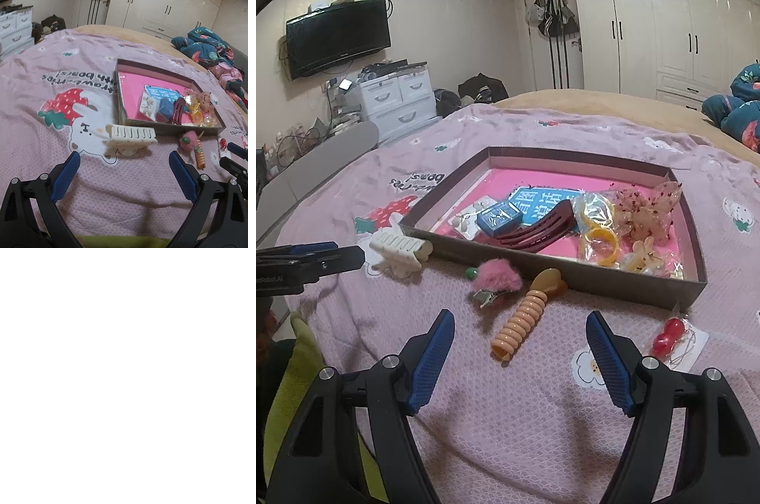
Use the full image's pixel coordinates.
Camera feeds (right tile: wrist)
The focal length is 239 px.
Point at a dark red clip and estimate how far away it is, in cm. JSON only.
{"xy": [542, 234], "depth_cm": 24.5}
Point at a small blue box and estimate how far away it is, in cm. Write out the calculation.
Location: (499, 218)
Edges: (481, 229), (518, 209)
Span in pixels = √((518 − 481)² + (229 − 209)²) = 42 px
Actual span ≈ 4.5 cm
Distance = focal length × actual span ÷ span in pixels = 239 × 4.5 ÷ 42 = 25.6 cm
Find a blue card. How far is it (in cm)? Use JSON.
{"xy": [542, 202], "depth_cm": 29.8}
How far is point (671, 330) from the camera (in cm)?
14.1
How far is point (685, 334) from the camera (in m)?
0.139
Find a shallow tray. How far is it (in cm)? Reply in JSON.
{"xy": [670, 285], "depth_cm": 15.7}
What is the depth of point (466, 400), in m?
0.138
